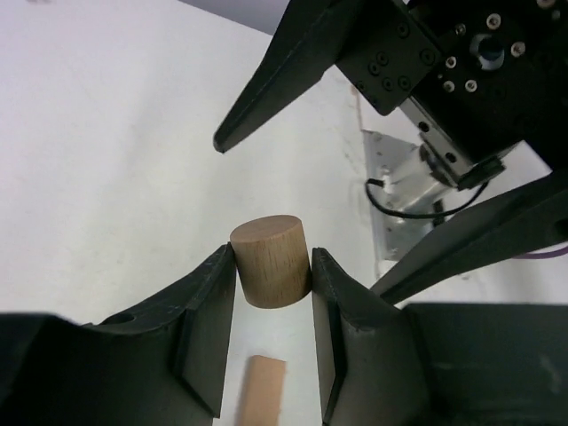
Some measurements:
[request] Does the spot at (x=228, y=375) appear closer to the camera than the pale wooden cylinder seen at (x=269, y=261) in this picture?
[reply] No.
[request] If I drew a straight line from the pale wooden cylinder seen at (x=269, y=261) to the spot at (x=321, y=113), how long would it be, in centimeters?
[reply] It comes to 40.4 cm.
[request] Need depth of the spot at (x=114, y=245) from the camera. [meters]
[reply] Depth: 0.319 m.
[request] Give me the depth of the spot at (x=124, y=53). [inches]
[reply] Roughly 17.1 in.
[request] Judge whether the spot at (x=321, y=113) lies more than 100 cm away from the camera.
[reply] No.
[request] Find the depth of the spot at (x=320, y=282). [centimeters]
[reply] About 11.4 cm from the camera.
